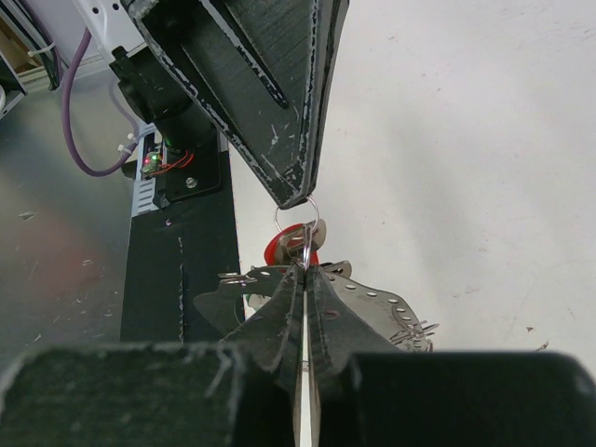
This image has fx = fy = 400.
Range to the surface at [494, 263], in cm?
35.0

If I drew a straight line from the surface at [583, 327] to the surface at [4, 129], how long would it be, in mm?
814

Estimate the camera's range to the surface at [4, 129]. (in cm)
65.7

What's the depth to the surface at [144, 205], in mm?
490

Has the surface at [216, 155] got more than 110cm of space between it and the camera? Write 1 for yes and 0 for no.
0

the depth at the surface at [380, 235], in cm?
39.2

